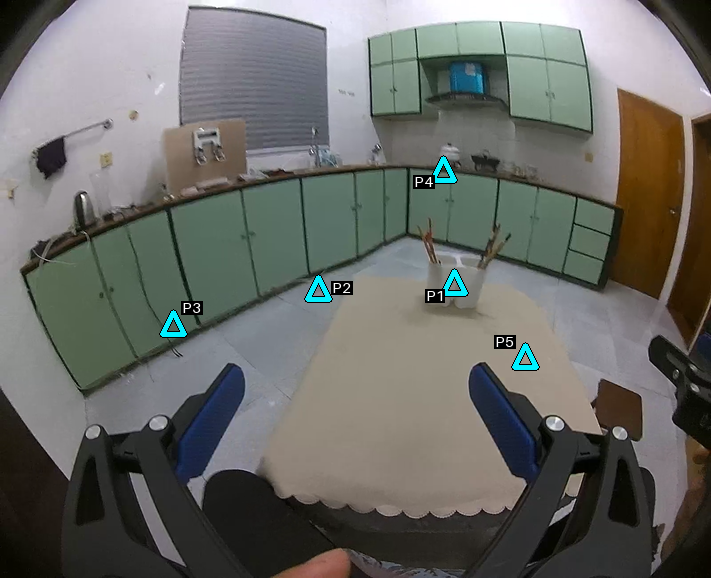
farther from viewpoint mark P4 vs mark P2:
Mark P4.
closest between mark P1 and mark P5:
Mark P5.
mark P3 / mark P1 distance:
1.38 m.
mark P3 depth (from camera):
1.24 m.
